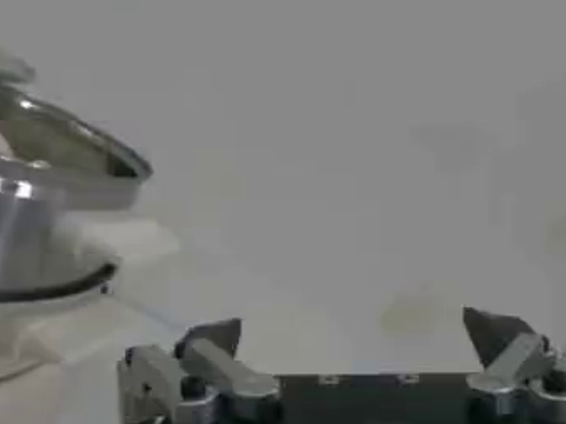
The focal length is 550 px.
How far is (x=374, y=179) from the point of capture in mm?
643

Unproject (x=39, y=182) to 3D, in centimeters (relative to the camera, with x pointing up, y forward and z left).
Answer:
(1.5, 28.0, 12.0)

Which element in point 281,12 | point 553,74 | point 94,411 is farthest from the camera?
point 281,12

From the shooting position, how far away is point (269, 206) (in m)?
0.678

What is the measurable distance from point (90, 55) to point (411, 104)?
0.414m

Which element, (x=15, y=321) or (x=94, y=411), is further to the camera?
(x=94, y=411)

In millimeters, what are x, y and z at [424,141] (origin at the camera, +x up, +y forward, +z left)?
(83, 625, -167)

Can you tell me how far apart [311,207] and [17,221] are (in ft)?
1.376

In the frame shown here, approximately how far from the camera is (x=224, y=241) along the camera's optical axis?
691mm

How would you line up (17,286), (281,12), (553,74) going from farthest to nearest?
(281,12)
(553,74)
(17,286)

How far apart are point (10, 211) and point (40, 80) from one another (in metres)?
0.521

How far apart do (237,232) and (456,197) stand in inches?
10.61

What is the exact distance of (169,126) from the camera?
704mm

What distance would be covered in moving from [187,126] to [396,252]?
30.5 cm

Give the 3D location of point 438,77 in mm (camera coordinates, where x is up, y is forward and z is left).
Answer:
(156, 614, -181)

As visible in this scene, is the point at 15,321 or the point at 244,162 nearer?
the point at 15,321

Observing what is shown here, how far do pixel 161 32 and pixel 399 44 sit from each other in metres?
0.302

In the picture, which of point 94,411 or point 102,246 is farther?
point 94,411

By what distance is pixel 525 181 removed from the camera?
1.985ft

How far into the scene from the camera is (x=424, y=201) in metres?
0.633

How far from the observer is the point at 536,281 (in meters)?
0.615

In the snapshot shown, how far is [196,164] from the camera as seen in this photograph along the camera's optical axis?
0.700m

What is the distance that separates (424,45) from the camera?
0.614m
